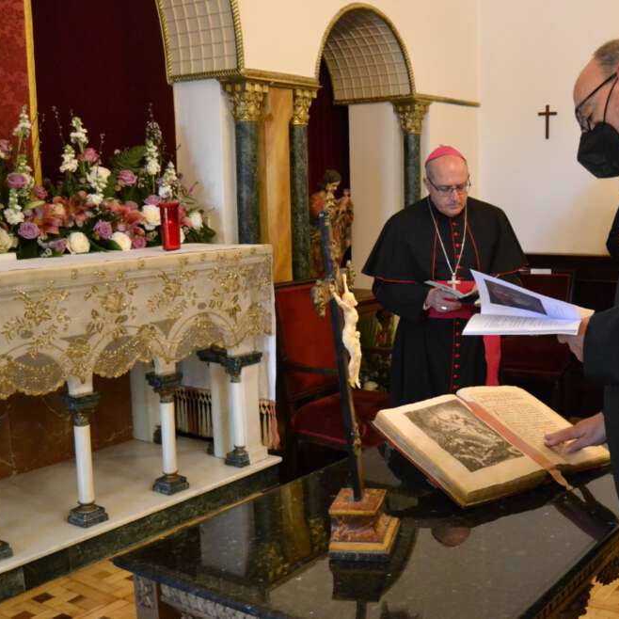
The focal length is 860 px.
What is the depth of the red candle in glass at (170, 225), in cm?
425.4
